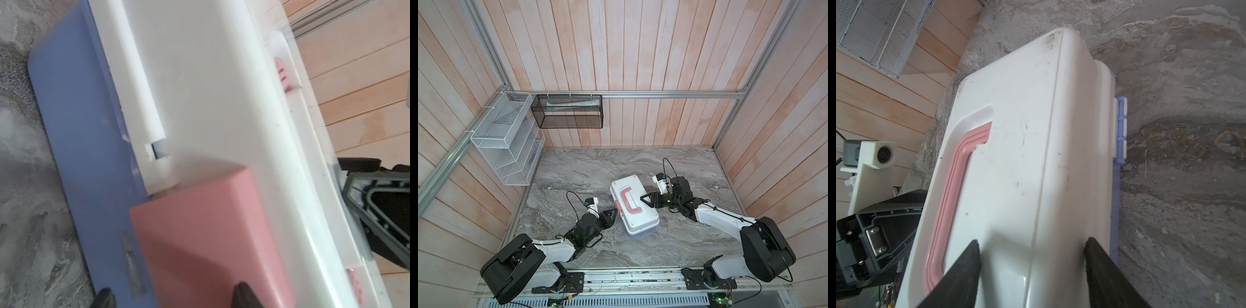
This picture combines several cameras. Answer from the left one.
| camera depth of the point at (246, 221) | 99 mm. |
| spatial distance the pink latch at (207, 235) to the point at (354, 188) | 126 mm. |
| distance from the point at (259, 168) to the point at (233, 307) | 44 mm. |
| lens-to-pink latch at (207, 235) distance | 101 mm. |
| the point at (233, 307) or the point at (354, 188) farther away | The point at (354, 188). |
| depth at the point at (282, 210) | 109 mm. |
